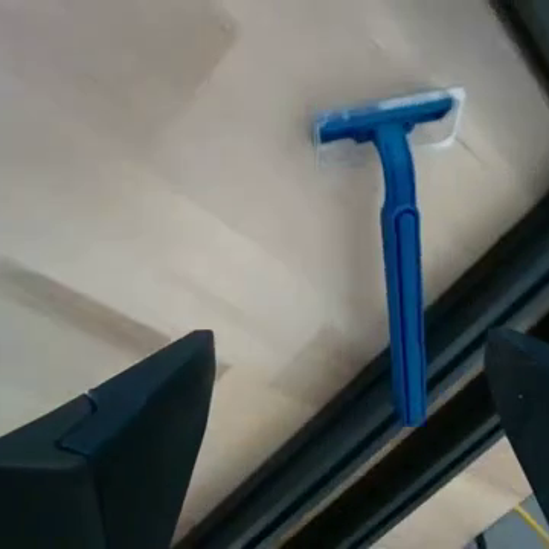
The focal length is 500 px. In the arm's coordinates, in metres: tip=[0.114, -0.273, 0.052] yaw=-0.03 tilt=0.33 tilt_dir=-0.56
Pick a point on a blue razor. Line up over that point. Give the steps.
Blue razor: at (397, 229)
Where the gripper would land: (294, 239)
Error right in the image ≈ 0.024 m
Error up in the image ≈ 0.011 m
Image right, in the arm's axes = (cos(yaw), sin(yaw)) = (cos(-0.03), sin(-0.03)) = (1.000, -0.030)
Image up, in the arm's axes = (-sin(yaw), cos(yaw)) = (0.030, 1.000)
Move = error right · image right + error up · image up = 0.024 · (1.000, -0.030) + 0.011 · (0.030, 1.000) = (0.024, 0.010) m
Goal = tip + move = (0.114, -0.273) + (0.024, 0.010) = (0.138, -0.263) m
Length of the move = √(0.024² + 0.010²) = 0.026 m
Lined up before the move (within 0.02 m)? 0.026 ≥ 0.02, so no
